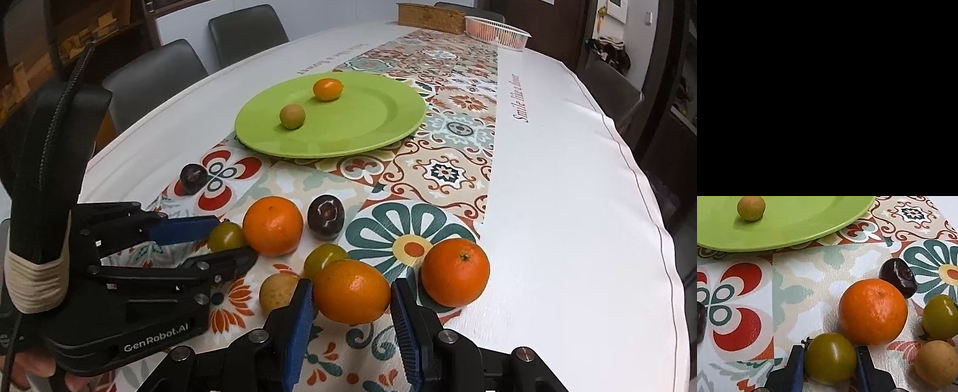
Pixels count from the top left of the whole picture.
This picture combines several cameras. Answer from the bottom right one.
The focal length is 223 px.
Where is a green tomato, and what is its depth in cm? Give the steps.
Position in the image: (830, 358)
Edge pixels: (805, 358), (856, 358)
Apparent span = 856 - 805 = 51 px
Physical span ≈ 2.7 cm
Depth = focal length × physical span / apparent span = 223 × 2.7 / 51 = 11.8 cm
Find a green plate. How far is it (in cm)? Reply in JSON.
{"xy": [832, 202], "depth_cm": 21.8}
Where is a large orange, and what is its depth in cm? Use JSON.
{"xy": [873, 310], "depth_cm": 11.3}
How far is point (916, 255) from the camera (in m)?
0.182
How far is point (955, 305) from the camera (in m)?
0.127
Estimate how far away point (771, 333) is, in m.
0.139
